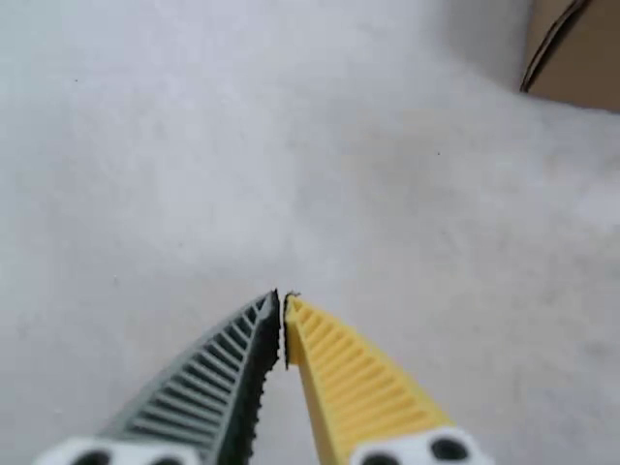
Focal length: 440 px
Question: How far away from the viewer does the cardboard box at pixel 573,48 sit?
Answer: around 145mm

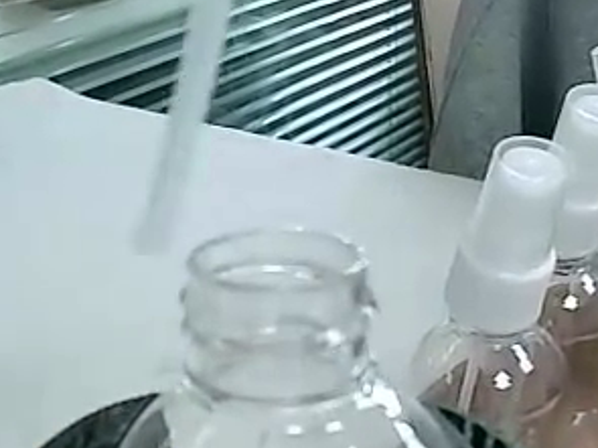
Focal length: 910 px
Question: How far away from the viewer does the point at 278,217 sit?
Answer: around 503mm

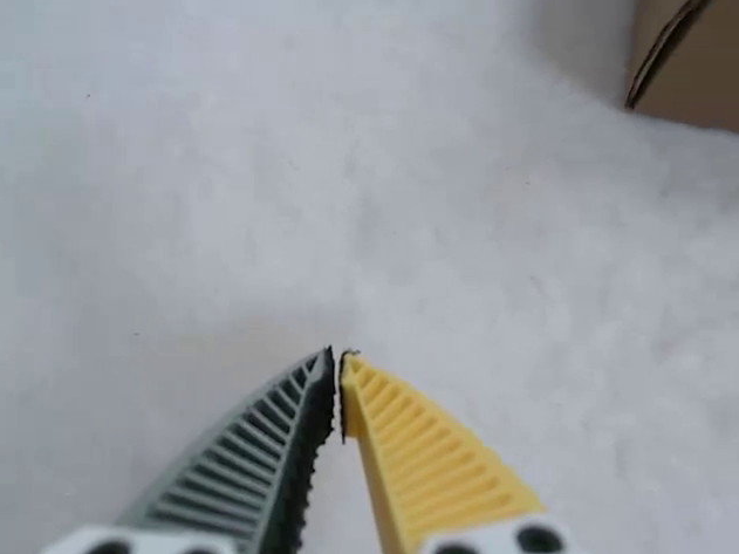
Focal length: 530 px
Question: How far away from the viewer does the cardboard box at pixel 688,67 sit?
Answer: around 149mm

